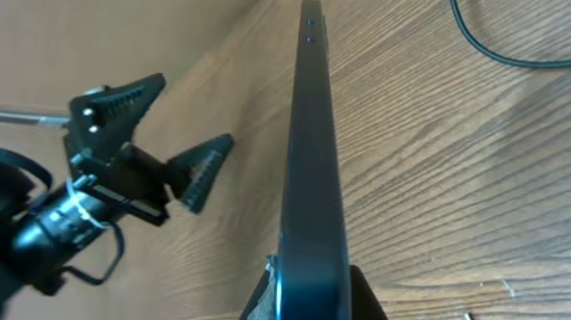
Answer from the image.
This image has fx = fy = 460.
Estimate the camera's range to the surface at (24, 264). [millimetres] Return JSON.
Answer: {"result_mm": 406}
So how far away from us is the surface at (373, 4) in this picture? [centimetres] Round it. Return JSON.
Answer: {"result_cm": 43}
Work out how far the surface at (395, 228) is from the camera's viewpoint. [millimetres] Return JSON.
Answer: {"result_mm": 397}
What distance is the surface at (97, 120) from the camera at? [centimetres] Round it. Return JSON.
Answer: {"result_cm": 38}
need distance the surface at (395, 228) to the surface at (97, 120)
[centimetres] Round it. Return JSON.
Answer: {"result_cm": 26}
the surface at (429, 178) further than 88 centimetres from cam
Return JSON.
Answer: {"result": false}
